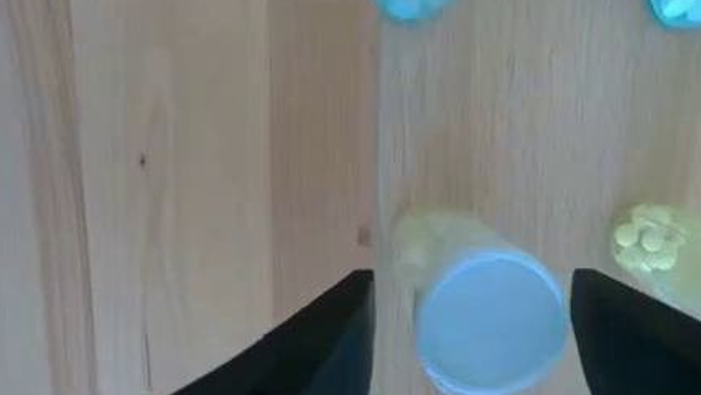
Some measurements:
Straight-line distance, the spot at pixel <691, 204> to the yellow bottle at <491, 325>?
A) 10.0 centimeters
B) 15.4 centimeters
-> A
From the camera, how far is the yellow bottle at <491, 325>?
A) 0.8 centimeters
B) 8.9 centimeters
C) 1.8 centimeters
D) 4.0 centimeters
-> B
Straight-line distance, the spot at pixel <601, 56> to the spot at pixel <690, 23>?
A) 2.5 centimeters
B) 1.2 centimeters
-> A
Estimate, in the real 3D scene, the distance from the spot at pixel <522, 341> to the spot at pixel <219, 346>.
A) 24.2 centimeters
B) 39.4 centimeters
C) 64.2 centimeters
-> A
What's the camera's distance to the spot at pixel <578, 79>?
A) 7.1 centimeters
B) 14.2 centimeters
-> B
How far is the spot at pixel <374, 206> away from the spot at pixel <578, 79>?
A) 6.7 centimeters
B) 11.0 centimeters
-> A
